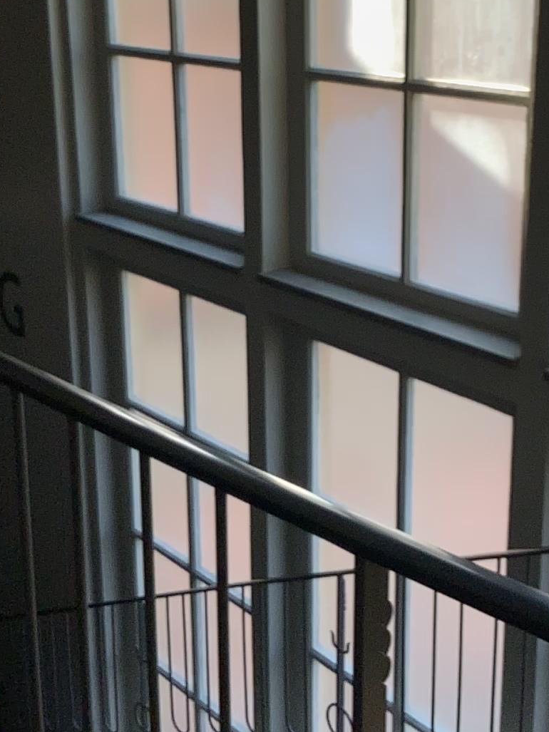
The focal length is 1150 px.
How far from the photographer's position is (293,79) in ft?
16.0

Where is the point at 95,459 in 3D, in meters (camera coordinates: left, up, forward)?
(0.22, -0.12, 1.45)

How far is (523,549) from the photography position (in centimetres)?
444

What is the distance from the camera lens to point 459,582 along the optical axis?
1.08 m

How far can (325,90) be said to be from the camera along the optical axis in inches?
193

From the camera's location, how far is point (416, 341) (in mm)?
4638

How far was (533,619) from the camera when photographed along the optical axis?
1026mm

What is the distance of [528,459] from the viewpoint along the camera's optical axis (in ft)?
13.9

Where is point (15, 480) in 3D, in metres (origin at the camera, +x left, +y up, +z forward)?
(0.36, -0.16, 1.64)

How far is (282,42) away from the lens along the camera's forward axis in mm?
4822

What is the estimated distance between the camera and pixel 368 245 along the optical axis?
495 centimetres
